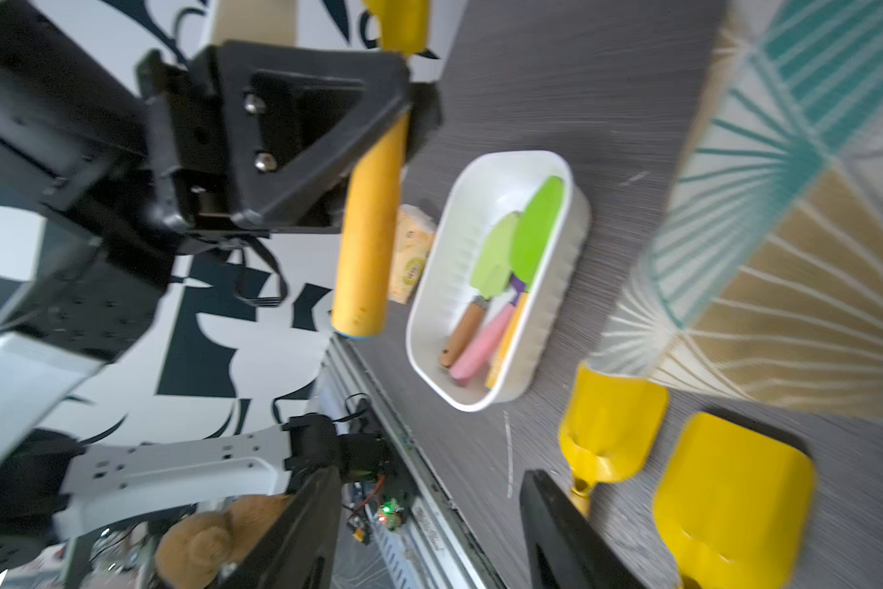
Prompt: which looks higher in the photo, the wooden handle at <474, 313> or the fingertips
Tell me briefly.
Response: In the photo, the wooden handle at <474, 313> appears higher than the fingertips.

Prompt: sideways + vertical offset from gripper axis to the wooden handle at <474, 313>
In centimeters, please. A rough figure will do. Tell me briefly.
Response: Move 4 centimetres right and 11 centimetres down.

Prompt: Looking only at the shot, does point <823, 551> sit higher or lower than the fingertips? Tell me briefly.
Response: Point <823, 551> is lower in the shot.

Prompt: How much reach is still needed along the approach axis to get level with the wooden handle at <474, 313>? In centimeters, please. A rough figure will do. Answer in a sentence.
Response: In the gripper's forward direction, the gap from the tips to the wooden handle at <474, 313> measures 29 centimetres.

